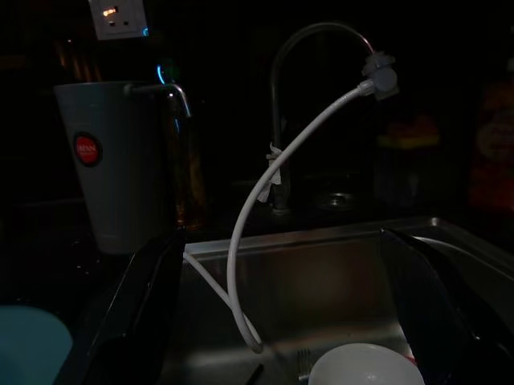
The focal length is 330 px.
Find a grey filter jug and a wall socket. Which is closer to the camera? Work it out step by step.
Grey filter jug: pixel (111, 126), depth ≈ 41.5 cm
Wall socket: pixel (120, 19), depth ≈ 50.8 cm
Compare the depths: 41.5 < 50.8
Closer to the camera: grey filter jug
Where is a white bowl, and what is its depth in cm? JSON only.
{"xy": [352, 364], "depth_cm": 47.7}
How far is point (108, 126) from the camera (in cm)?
41.4
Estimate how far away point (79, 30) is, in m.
0.510
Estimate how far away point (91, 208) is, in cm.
46.2
